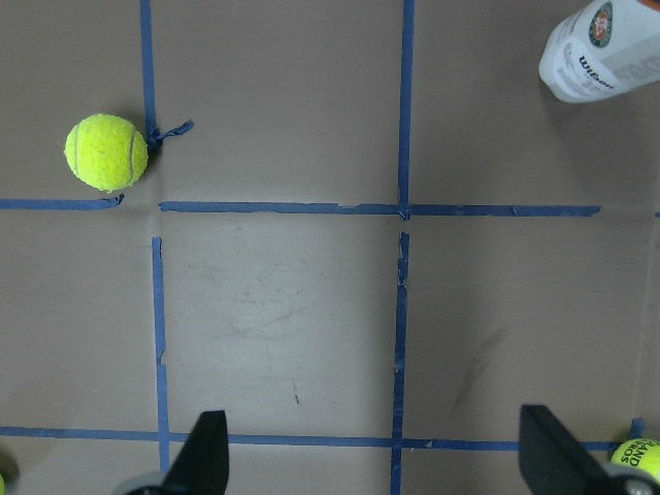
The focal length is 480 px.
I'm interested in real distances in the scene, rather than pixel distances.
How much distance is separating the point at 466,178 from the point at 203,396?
339 mm

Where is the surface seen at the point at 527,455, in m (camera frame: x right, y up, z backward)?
(0.057, -0.062, -0.141)

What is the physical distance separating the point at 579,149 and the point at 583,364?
21.0 centimetres

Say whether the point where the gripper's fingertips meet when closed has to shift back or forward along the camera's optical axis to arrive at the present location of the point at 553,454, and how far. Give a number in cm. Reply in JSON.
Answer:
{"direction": "back", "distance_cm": 3.7}

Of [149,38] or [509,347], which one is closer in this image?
[149,38]

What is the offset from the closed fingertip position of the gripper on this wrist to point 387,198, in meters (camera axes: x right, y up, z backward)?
(0.038, 0.104, -0.292)

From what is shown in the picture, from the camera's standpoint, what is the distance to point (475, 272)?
1.512 ft

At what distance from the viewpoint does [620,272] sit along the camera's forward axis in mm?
457

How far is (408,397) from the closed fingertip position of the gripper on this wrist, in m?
0.340

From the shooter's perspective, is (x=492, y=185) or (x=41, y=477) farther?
(x=41, y=477)

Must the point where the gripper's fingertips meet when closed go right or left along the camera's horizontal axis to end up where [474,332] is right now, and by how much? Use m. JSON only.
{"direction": "right", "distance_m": 0.126}

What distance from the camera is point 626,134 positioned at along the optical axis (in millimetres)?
440

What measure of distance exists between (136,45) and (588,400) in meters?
0.554

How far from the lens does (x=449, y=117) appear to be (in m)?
0.441

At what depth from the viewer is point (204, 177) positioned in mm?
454

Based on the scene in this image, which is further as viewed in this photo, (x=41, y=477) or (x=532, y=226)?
(x=41, y=477)

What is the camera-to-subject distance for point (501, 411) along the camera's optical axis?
0.480m

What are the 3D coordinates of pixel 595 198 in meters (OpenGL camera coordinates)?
(0.245, 0.045, -0.448)

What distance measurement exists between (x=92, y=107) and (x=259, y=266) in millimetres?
216

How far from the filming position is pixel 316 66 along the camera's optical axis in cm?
43.7

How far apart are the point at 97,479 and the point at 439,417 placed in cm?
36.5

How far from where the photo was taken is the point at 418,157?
1.466ft

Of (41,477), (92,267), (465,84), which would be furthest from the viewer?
(41,477)

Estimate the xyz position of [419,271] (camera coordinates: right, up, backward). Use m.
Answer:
(0.082, -0.024, -0.462)

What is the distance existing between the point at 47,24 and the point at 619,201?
557 mm

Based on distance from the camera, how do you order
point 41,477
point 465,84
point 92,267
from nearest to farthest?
point 465,84 < point 92,267 < point 41,477

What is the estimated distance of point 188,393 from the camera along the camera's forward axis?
48.7cm
